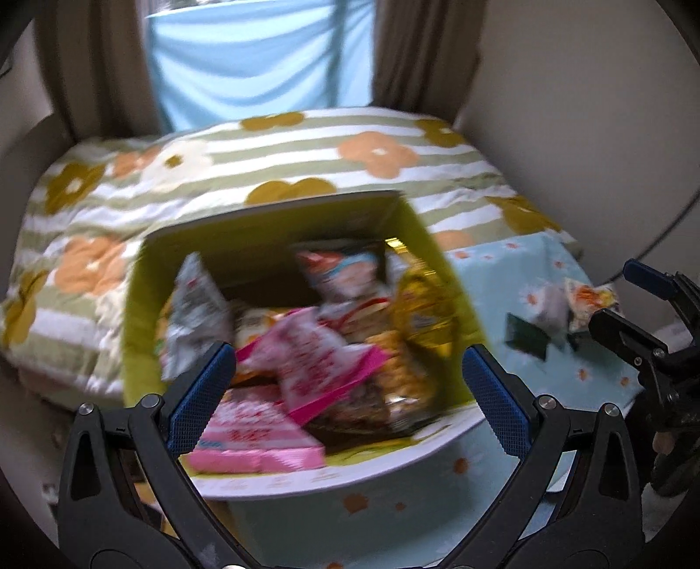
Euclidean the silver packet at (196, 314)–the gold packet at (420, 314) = 198 mm
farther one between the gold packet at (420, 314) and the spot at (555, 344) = the spot at (555, 344)
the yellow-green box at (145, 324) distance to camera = 203 mm
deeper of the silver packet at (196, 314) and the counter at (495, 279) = the counter
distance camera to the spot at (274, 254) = 315 mm
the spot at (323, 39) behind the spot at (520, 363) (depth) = 640 mm
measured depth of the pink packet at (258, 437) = 183 mm
